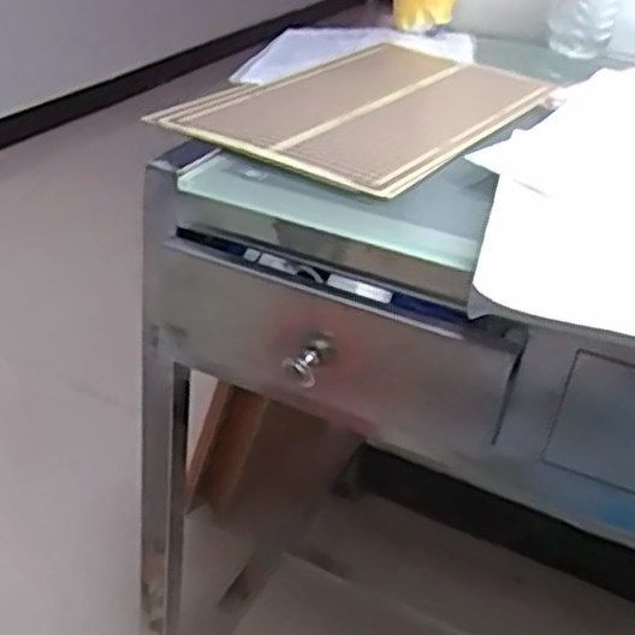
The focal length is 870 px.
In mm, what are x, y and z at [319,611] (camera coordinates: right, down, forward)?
(1, 408, 1195)

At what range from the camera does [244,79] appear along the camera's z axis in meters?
0.787

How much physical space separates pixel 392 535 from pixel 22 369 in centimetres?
123.1

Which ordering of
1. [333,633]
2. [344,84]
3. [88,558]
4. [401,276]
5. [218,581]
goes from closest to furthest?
[401,276], [344,84], [333,633], [218,581], [88,558]

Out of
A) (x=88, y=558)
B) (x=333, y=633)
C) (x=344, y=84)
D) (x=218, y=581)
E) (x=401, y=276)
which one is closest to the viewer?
(x=401, y=276)

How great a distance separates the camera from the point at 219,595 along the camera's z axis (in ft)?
4.338

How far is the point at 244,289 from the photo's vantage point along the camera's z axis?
0.590 m

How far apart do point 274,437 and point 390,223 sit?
0.890m

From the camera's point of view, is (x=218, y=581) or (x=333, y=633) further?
(x=218, y=581)

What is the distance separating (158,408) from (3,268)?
1.725 metres

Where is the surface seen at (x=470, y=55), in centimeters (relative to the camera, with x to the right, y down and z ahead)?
(15.5, -26.8, 93.2)

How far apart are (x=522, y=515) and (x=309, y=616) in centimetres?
38.2

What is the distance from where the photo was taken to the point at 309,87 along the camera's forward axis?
1.017m

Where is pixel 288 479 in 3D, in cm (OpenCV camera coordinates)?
(-4.9, 26.0, 138.4)

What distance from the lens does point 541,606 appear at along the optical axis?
1278 millimetres

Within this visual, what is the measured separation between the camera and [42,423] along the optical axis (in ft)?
7.056

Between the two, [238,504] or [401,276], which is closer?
[401,276]

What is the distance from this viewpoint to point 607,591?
1332mm

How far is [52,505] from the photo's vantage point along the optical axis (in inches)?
80.32

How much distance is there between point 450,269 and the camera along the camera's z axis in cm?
54.0

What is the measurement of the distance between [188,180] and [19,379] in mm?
1741

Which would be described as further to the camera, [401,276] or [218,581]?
[218,581]

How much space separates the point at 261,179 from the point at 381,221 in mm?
97
